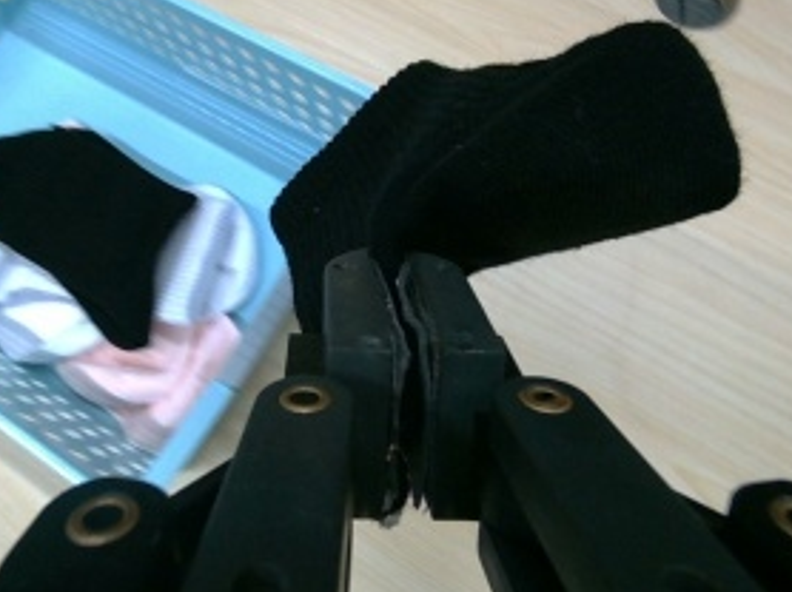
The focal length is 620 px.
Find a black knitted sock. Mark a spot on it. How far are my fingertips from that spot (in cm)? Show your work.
Where the fingertips would meet: pixel (381, 297), depth: about 11.2 cm
Black knitted sock: pixel (69, 203), depth: about 33.0 cm
Ahead = object depth - fingertip depth = 33.0 - 11.2 = 21.8 cm
Right of the fingertips: about -14.9 cm
Down from the fingertips: about -3.7 cm
Straight-line distance = sqrt(ahead^2 + right^2 + down^2) = sqrt(21.8^2 + (-14.9)^2 + (-3.7)^2) = 26.7 cm
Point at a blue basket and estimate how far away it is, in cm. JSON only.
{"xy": [49, 41], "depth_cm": 40.3}
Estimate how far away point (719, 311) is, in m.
0.322
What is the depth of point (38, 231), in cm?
32.5
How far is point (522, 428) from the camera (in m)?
0.066
